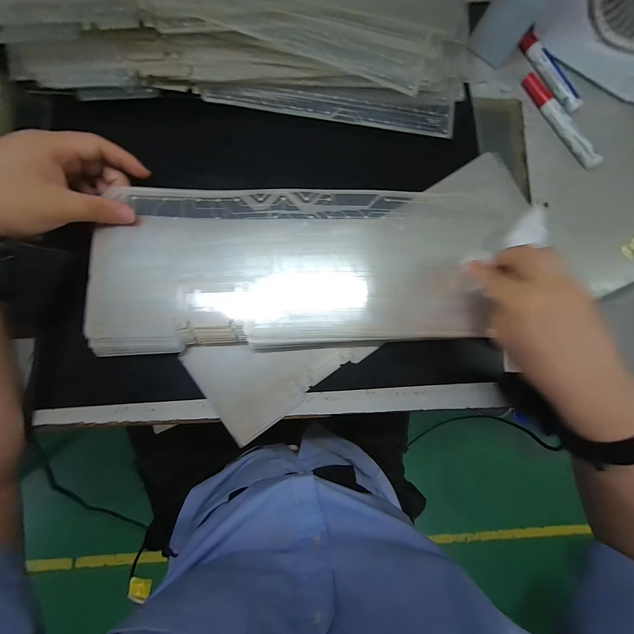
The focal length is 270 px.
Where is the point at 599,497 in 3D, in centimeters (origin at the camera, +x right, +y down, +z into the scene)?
(26.6, 16.9, 25.1)

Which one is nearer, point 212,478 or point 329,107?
point 329,107

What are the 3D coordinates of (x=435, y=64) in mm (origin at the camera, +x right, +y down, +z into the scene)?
(125, -267, 282)

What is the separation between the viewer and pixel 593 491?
25.7 centimetres

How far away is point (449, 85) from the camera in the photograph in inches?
12.04

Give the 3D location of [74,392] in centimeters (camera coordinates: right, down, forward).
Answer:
(-23.3, 7.2, 25.6)

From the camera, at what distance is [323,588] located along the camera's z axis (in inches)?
9.35

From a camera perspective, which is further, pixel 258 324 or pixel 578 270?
pixel 578 270

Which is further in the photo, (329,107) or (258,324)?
(329,107)

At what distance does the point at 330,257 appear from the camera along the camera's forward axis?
0.867ft

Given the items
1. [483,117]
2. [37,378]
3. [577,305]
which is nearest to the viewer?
[577,305]

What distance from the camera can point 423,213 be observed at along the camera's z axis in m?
0.281

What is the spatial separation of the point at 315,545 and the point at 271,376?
0.625ft

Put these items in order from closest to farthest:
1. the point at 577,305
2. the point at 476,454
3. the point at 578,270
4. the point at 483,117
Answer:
the point at 577,305, the point at 483,117, the point at 578,270, the point at 476,454

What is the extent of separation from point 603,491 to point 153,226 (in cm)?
48.9

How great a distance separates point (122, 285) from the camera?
0.798 feet

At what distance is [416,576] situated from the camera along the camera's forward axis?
0.784 feet

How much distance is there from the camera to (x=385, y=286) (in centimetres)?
26.8

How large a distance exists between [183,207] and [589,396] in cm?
37.6

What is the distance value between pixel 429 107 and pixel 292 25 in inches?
6.57

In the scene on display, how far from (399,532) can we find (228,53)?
0.520 metres

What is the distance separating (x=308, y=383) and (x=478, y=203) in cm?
27.5

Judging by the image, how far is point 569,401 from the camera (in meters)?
0.206
